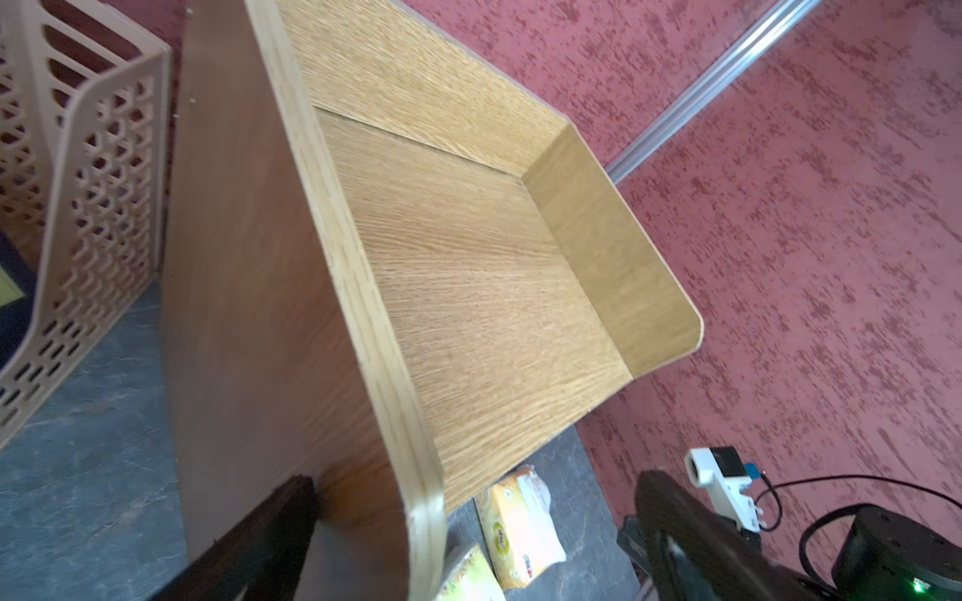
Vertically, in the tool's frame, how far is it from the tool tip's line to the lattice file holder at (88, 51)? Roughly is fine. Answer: up: 13 centimetres
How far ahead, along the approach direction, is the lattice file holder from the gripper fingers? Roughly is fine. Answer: around 23 centimetres
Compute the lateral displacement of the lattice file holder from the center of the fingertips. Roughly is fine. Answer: left: 28 centimetres
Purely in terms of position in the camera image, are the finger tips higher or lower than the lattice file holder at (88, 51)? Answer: lower
